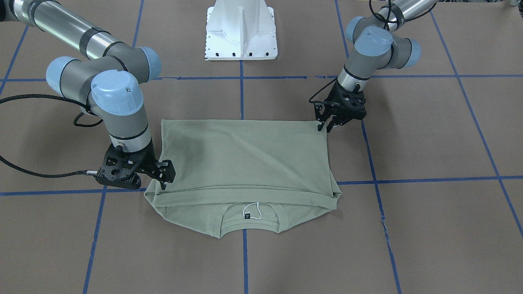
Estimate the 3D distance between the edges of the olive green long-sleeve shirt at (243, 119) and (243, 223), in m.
0.328
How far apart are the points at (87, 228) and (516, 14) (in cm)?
179.3
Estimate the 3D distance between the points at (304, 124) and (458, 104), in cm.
56.8
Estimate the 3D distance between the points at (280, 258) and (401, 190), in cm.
41.8
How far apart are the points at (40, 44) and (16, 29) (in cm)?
11.3
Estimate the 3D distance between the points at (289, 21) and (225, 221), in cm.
82.3
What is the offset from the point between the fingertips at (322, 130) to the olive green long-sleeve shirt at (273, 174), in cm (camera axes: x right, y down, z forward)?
-16.3, 13.9, -6.3
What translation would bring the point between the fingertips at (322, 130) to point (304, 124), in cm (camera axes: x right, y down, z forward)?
-5.8, -1.9, 1.0
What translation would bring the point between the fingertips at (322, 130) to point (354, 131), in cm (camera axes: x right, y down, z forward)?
10.8, 0.3, 2.1
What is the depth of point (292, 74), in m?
1.015
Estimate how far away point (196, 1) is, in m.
1.143
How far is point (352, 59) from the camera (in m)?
0.698
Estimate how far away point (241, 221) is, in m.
0.787
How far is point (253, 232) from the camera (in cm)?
78.3
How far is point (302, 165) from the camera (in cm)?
86.0
